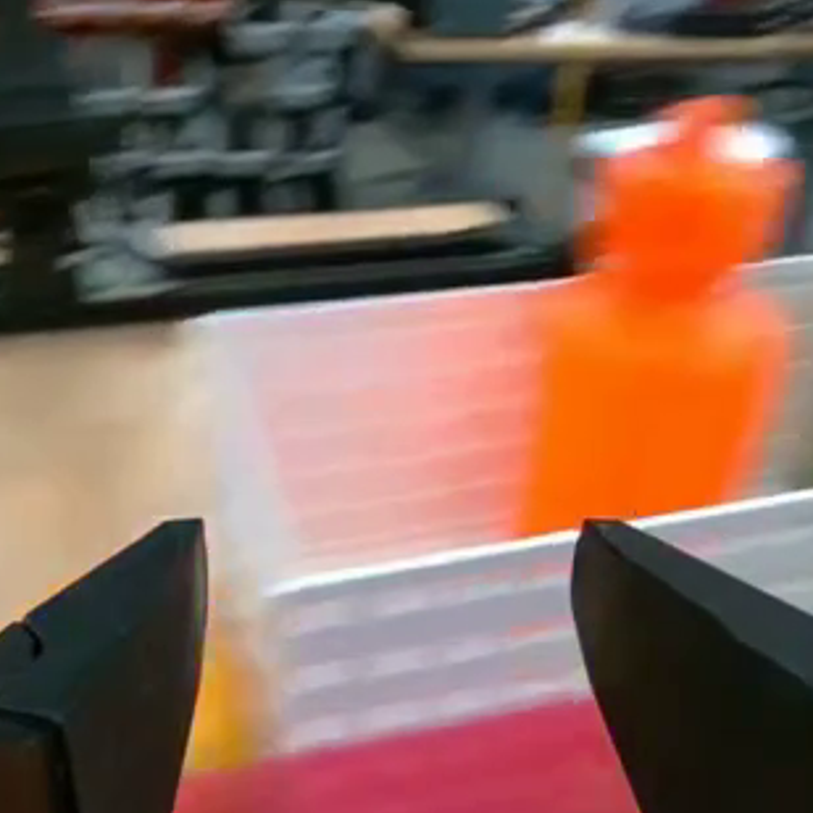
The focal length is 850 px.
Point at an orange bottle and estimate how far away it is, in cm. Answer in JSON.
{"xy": [669, 348], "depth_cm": 24.4}
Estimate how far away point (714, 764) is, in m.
0.074
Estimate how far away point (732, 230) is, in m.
0.229
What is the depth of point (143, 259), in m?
0.601
